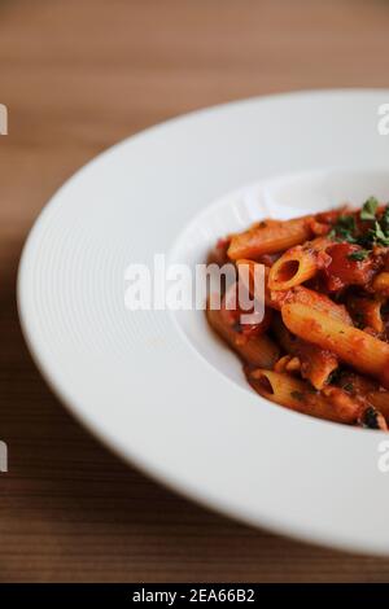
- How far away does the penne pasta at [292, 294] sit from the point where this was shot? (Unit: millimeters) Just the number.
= 419
